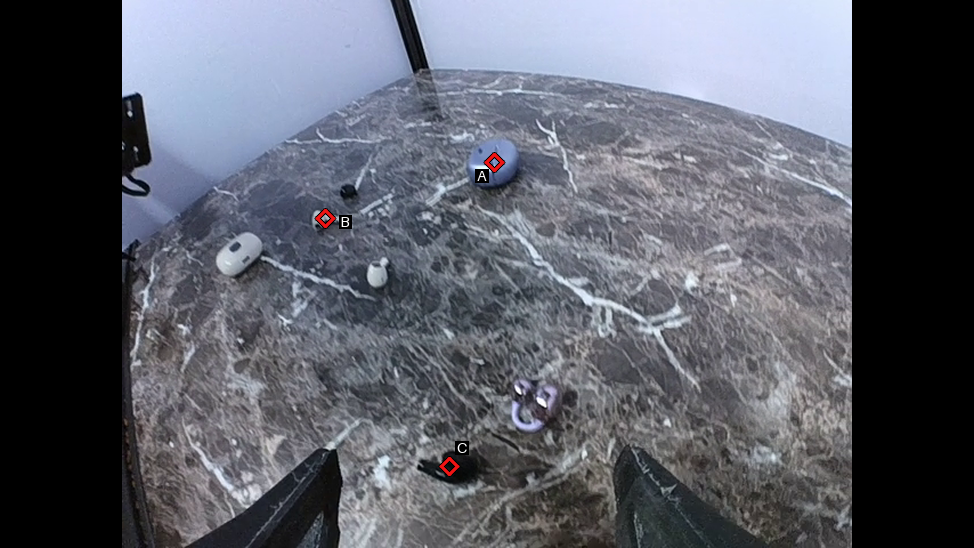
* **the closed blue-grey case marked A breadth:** 5 centimetres
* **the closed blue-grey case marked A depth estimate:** 34 centimetres
